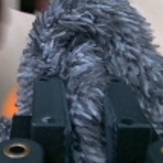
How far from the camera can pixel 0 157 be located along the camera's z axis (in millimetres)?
64

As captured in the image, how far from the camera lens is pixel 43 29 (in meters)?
0.12

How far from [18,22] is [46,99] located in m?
0.32

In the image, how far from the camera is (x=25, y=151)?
6.9 cm

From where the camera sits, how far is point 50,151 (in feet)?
0.24

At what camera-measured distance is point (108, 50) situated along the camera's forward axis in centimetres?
10.9

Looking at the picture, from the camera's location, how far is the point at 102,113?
0.09m

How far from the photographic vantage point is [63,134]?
0.240ft

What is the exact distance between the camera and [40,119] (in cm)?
7.4

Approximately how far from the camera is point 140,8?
38.6cm

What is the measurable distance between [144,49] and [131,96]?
2.9 centimetres

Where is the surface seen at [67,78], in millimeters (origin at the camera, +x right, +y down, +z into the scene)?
(-4, -1, 98)

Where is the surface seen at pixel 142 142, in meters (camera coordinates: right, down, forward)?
(0.013, 0.013, 0.075)

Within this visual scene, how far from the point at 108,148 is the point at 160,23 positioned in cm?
30.1

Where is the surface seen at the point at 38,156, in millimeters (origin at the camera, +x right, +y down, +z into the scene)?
(-9, 15, 65)
